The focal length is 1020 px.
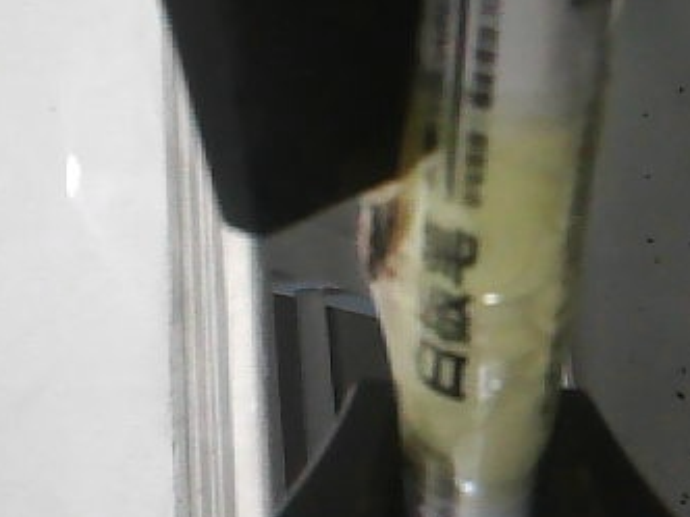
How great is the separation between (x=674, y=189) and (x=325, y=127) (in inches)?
39.09

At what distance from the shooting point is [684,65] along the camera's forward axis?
103.3cm

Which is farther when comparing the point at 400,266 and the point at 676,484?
the point at 676,484

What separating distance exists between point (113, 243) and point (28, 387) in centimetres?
3.3

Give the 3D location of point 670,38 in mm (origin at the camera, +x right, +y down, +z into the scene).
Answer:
(344, -233, 1044)

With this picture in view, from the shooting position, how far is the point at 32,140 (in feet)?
0.741

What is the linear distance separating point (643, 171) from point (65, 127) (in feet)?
2.895

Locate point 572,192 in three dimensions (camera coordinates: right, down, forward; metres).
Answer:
(0.020, -0.006, 0.090)

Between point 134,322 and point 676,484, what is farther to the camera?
point 676,484

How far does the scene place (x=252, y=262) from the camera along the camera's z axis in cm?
23.2

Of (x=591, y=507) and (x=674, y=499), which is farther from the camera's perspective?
(x=674, y=499)

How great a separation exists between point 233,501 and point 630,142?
89.4 centimetres

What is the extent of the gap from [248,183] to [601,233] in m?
0.991

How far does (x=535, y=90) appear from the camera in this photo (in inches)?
3.27

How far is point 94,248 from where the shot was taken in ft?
0.738

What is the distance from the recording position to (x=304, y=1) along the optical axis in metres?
0.076

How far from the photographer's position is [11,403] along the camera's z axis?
0.213 meters

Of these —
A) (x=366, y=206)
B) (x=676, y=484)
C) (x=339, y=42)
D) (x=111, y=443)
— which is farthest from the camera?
(x=676, y=484)

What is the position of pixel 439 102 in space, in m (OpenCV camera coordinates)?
(0.008, -0.013, 0.086)

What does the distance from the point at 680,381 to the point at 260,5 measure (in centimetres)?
98.3

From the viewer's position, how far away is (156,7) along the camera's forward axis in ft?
0.800

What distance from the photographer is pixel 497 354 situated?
9.6cm

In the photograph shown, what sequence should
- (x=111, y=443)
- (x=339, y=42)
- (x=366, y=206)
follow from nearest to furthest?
(x=339, y=42), (x=366, y=206), (x=111, y=443)
